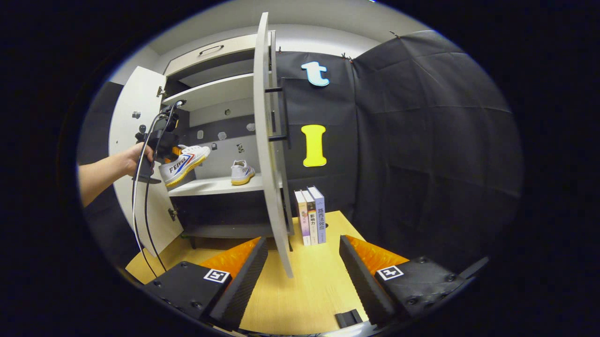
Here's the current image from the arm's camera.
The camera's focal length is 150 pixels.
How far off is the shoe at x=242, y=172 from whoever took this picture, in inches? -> 19.6 in
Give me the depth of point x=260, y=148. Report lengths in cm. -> 20.3 cm
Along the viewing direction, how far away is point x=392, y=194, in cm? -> 80.2 cm
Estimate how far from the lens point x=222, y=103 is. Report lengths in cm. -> 63.4 cm
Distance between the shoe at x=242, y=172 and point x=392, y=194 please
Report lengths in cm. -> 84.8 cm
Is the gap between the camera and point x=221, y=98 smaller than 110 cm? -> yes
